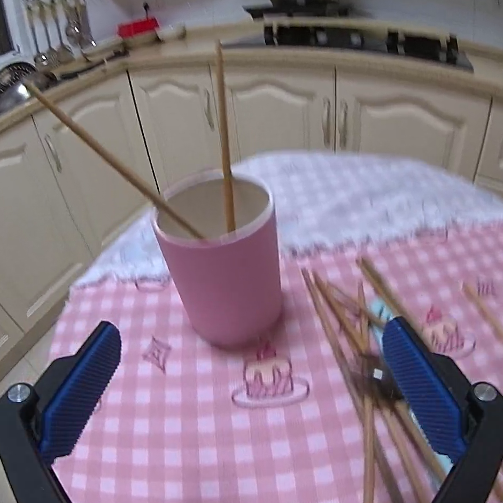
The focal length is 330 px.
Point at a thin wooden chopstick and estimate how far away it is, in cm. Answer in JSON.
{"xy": [162, 204], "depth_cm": 21.9}
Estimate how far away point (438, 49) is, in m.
0.753
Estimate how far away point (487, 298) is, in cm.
24.4
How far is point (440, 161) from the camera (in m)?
0.741
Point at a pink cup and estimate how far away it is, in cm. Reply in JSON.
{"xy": [225, 275], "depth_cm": 19.9}
